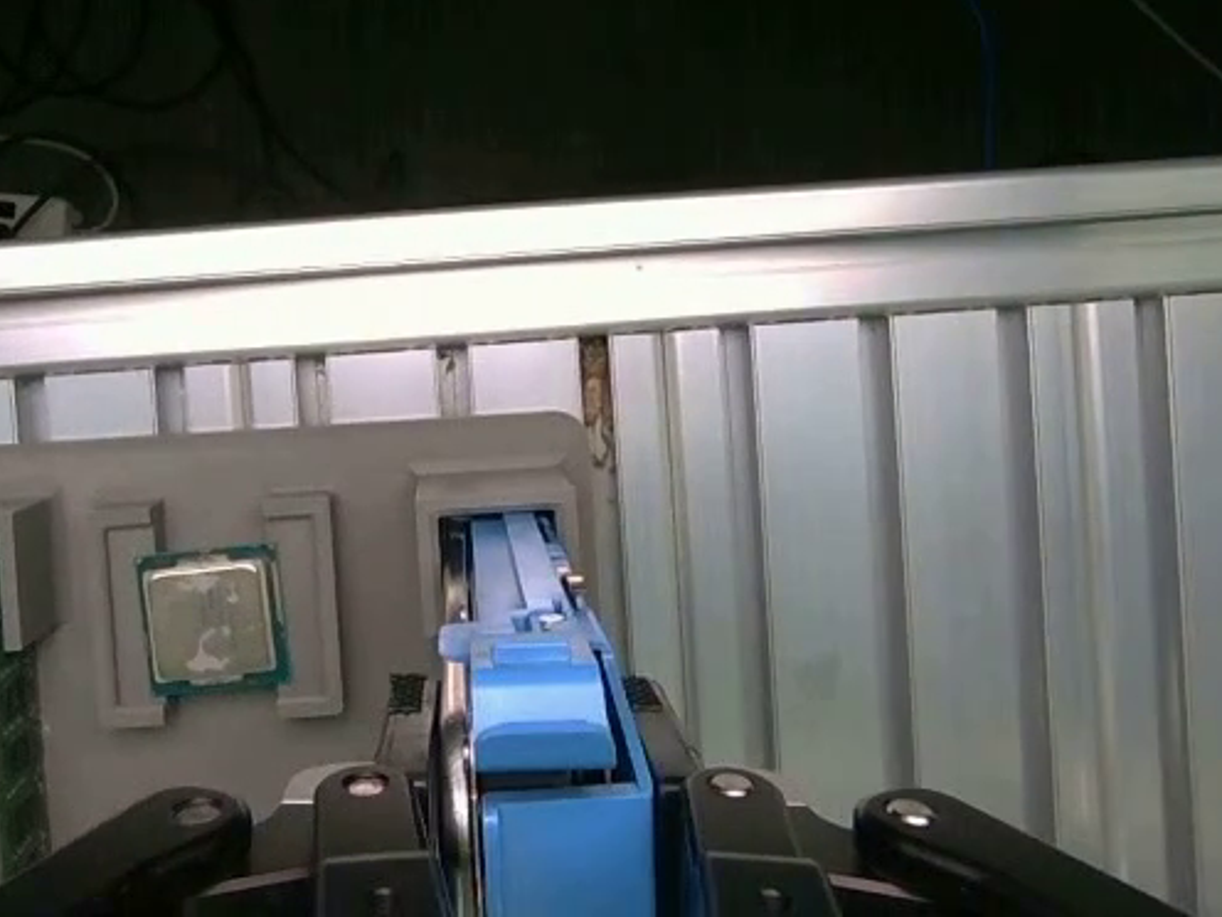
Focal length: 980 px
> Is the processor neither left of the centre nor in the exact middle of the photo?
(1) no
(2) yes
(1) no
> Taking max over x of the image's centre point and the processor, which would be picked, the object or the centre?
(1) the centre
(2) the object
(1) the centre
